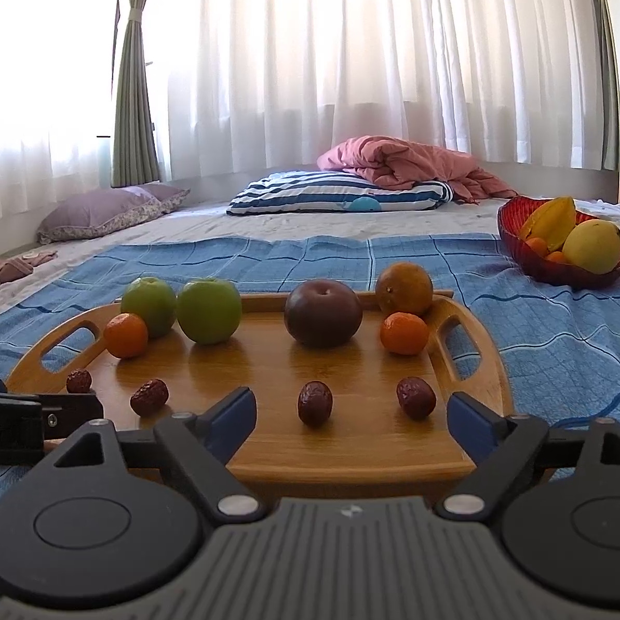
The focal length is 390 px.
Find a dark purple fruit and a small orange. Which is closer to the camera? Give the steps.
Dark purple fruit: at (416, 397), depth ≈ 21.7 cm
Small orange: at (404, 334), depth ≈ 28.6 cm
Comparison: 21.7 < 28.6
Closer to the camera: dark purple fruit
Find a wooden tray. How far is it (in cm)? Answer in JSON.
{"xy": [370, 451], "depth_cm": 19.9}
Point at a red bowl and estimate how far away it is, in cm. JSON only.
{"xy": [520, 207], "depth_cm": 58.1}
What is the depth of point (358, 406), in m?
0.239
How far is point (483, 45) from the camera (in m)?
1.403
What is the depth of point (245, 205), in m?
1.188
